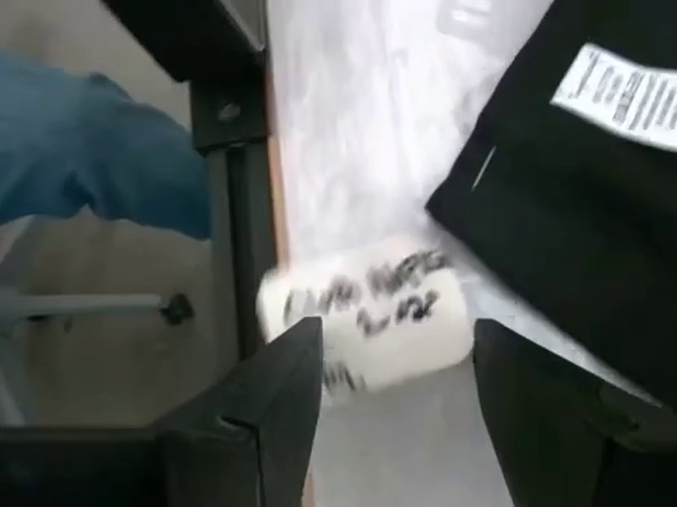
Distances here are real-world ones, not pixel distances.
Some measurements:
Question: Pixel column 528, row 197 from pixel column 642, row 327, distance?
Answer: 4.5 centimetres

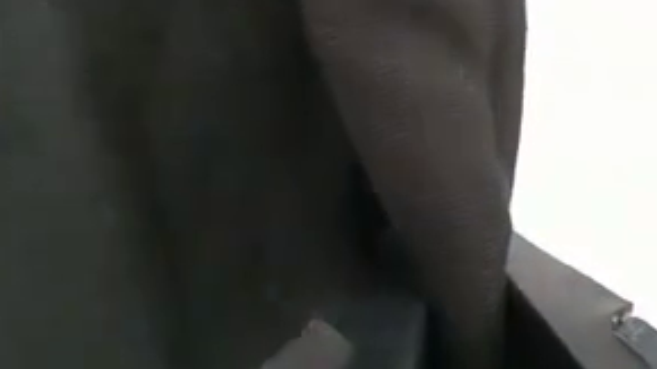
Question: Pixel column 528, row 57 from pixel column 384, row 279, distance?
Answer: 5.8 centimetres

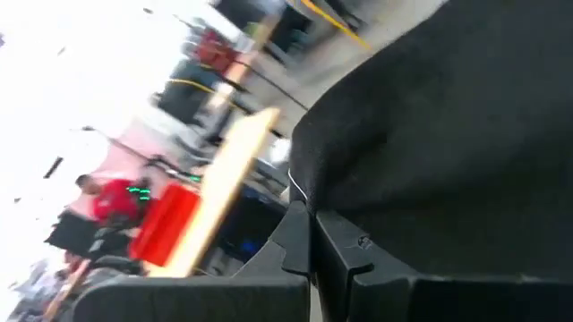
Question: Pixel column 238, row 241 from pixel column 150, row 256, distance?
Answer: 71.7 centimetres

